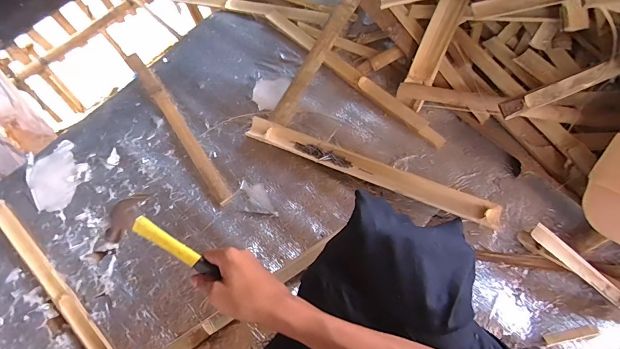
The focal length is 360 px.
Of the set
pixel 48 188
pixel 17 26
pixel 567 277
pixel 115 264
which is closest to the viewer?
pixel 567 277

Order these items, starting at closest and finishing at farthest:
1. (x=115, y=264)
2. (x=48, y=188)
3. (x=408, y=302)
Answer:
(x=408, y=302)
(x=115, y=264)
(x=48, y=188)

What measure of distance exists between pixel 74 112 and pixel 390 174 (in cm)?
141.0

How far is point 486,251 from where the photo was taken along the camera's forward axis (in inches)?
24.27

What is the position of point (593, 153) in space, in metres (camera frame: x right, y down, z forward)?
(0.510, -0.037, 0.651)

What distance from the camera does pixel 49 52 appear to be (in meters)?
1.262

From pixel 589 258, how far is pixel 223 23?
0.945 m

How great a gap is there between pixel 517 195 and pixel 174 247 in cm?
58.5

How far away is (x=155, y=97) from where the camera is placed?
2.821 ft

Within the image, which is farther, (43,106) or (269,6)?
(43,106)

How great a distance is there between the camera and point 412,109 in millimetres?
762

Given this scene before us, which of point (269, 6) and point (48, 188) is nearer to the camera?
point (48, 188)

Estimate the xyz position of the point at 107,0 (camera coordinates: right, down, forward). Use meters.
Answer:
(-0.764, -0.655, 1.364)

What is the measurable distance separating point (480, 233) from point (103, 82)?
62.85 inches

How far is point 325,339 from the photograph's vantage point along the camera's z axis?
0.382 metres

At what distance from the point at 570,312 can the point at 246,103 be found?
2.320 ft

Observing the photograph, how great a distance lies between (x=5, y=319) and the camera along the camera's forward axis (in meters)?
0.645

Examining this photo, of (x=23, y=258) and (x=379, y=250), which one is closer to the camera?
(x=379, y=250)

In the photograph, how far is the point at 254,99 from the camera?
821 mm

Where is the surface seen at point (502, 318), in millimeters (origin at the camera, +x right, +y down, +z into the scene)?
(290, 217, 546)

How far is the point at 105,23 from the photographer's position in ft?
4.421

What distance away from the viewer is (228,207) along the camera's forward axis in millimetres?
718

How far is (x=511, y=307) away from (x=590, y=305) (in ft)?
0.362
